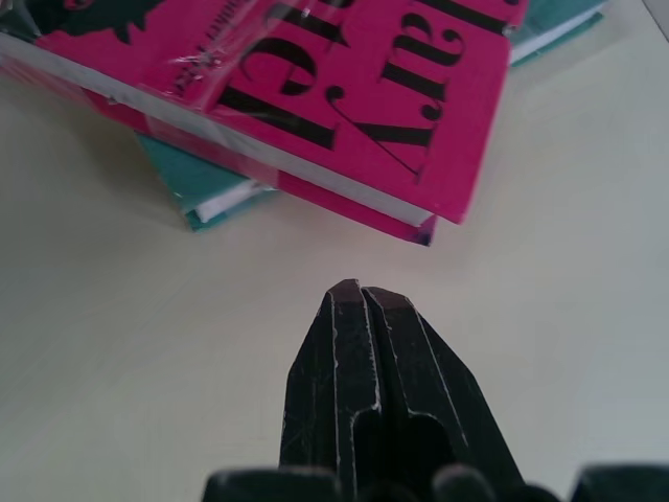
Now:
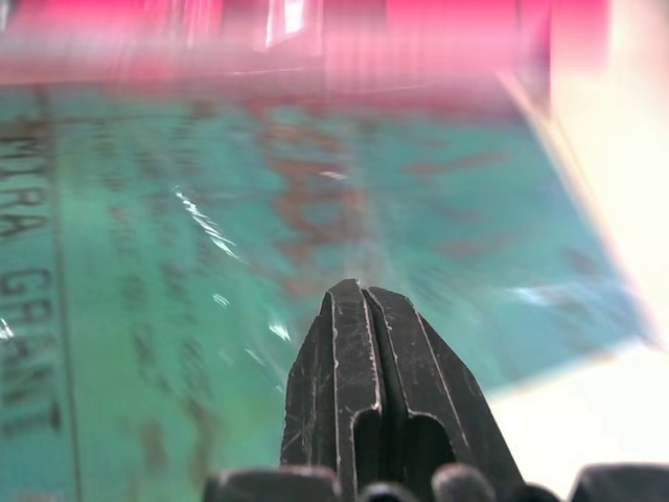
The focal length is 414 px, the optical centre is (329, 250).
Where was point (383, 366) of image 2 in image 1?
on the gripper
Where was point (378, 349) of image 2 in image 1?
on the gripper
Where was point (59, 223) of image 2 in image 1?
out of view
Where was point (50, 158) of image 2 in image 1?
out of view
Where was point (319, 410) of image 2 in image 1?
on the gripper
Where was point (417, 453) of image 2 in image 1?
on the gripper
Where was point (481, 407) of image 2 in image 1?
on the gripper
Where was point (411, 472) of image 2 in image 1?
on the gripper
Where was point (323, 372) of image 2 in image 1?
on the gripper
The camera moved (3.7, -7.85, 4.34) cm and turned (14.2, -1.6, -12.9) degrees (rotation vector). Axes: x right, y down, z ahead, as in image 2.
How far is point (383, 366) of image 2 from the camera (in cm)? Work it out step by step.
In image 1: it moves with the camera, so can't triangulate
Estimated depth ≈ 6.7 cm
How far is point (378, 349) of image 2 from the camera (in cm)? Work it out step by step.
In image 1: it moves with the camera, so can't triangulate
Estimated depth ≈ 7.0 cm
